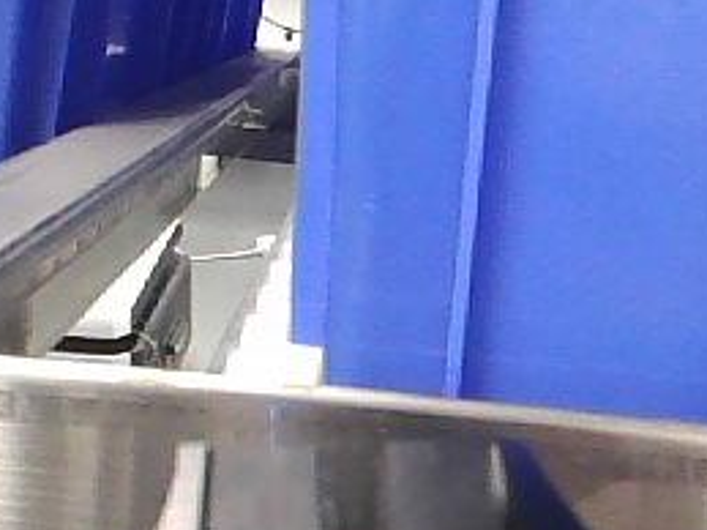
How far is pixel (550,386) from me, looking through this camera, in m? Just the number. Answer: 0.263
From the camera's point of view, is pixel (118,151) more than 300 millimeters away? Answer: Yes.
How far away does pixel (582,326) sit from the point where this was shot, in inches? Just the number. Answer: 10.3
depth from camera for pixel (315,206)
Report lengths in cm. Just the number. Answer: 28.0
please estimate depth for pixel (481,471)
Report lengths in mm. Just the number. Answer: 106
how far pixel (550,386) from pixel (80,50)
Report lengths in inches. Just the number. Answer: 13.9
